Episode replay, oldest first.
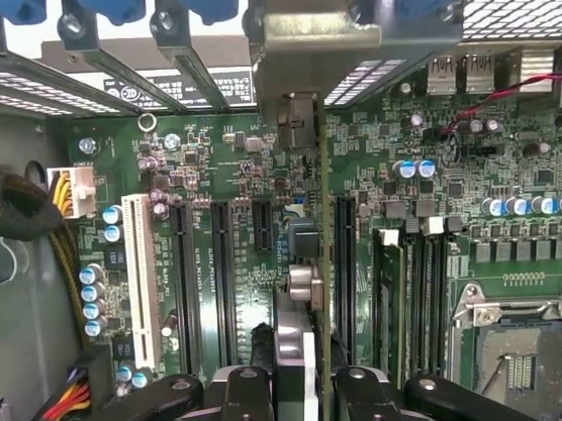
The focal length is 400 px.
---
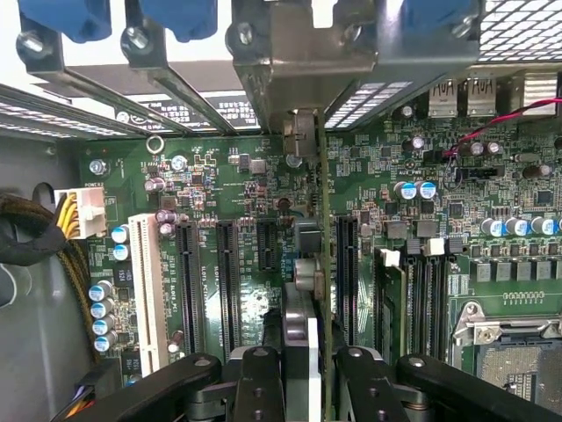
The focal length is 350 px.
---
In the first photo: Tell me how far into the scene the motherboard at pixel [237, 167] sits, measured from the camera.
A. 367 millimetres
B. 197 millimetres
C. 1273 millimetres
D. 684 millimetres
B.

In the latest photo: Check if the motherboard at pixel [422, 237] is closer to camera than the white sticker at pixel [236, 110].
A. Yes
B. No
B.

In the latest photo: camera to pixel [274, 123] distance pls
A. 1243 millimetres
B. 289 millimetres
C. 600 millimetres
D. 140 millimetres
D.

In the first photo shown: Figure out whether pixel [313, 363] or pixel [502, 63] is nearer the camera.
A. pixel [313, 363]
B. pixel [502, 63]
A.

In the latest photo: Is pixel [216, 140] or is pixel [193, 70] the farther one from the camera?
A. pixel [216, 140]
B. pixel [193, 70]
A.

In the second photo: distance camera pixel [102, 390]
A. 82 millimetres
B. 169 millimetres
B.

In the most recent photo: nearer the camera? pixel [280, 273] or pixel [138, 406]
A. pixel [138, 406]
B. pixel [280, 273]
A.

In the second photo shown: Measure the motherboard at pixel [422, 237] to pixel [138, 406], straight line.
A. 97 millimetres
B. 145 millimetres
B.

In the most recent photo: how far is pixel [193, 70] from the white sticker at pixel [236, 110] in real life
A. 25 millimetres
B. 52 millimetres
B.

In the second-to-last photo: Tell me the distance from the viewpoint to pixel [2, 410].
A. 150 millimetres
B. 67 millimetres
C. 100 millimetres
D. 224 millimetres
A.

